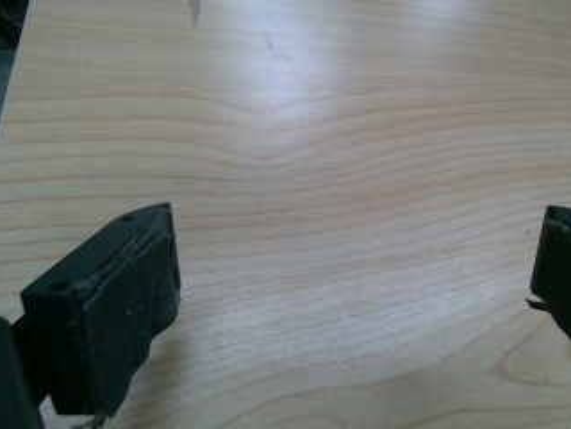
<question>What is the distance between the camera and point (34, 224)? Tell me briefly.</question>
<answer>In camera coordinates, point (34, 224) has a depth of 12.0 centimeters.</answer>
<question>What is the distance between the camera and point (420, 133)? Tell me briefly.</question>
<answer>In camera coordinates, point (420, 133) has a depth of 17.3 centimeters.</answer>
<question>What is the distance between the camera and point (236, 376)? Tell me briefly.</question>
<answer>In camera coordinates, point (236, 376) has a depth of 10.3 centimeters.</answer>
